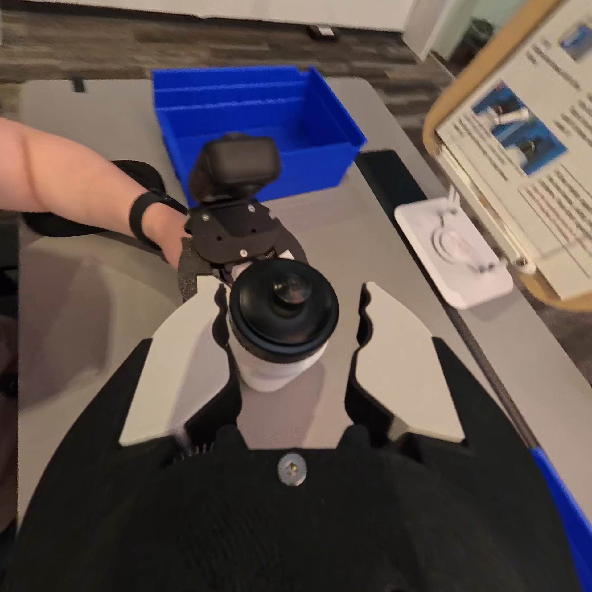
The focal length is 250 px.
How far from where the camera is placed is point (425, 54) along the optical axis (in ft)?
8.199

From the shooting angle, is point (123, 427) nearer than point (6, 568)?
Yes

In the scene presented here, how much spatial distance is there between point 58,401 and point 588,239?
0.605m

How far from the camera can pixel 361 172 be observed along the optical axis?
1.712 ft

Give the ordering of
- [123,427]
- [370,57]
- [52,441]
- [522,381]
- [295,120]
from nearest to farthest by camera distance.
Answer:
[123,427] < [52,441] < [522,381] < [295,120] < [370,57]

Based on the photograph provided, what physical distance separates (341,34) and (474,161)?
3.177 metres

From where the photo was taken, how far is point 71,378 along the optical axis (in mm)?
290

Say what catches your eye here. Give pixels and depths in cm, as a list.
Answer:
- white flat stand (451, 249): 46.1 cm
- lid (283, 315): 14.1 cm
- blue plastic bin (256, 128): 51.4 cm

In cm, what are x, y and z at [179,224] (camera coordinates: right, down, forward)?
(-12.3, -7.6, 26.2)

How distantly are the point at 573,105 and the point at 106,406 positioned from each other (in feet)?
1.507

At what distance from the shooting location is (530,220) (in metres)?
0.295

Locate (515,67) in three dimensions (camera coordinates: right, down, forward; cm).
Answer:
(26.2, -27.3, 29.7)

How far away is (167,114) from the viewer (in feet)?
1.399

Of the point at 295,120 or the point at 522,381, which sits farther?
the point at 295,120

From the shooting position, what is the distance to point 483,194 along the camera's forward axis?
0.328 meters

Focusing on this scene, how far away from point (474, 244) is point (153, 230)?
0.548 metres

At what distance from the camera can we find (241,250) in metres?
0.212

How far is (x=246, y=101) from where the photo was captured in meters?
0.466
